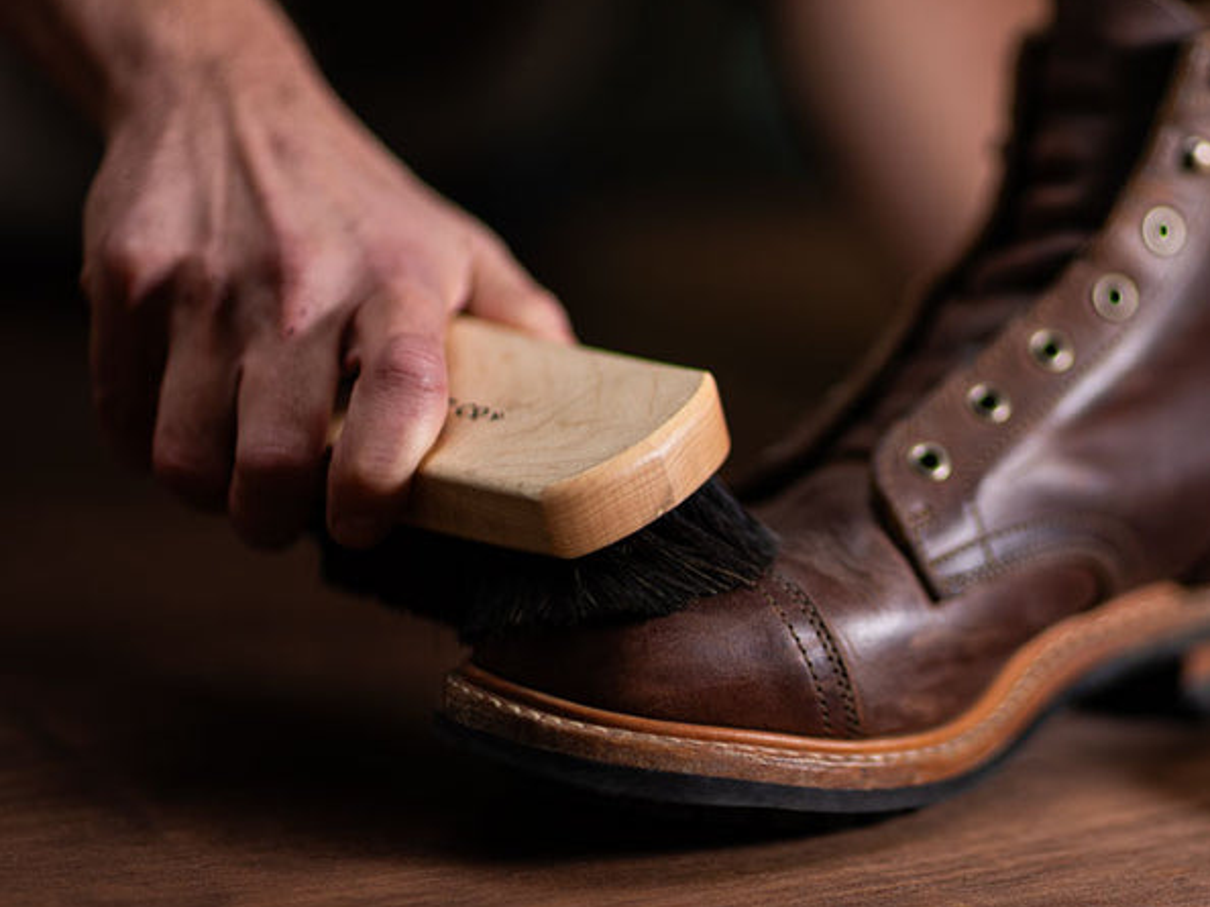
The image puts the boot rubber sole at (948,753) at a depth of 85 cm.
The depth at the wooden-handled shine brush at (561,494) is 77 cm.
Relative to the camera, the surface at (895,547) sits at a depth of 86 cm.
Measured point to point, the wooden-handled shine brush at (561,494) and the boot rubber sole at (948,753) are 14 cm apart.
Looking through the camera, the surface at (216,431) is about 84 cm away.
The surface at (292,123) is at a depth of 86 cm.
